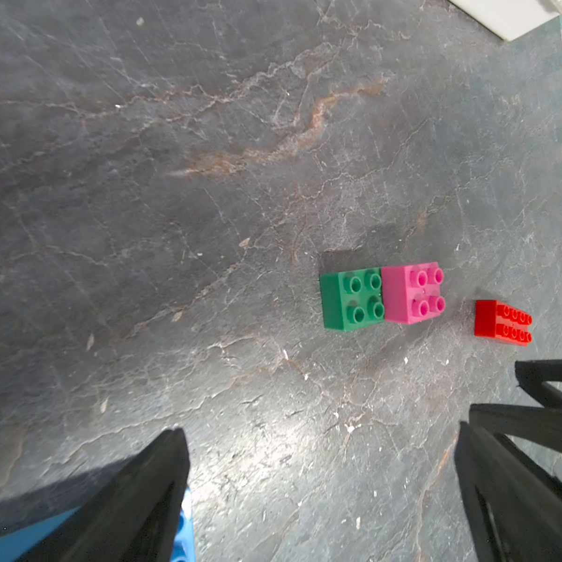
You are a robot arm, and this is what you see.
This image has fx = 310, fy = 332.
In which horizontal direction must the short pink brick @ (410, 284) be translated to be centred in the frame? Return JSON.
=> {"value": "left"}
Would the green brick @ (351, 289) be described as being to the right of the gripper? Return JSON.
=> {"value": true}
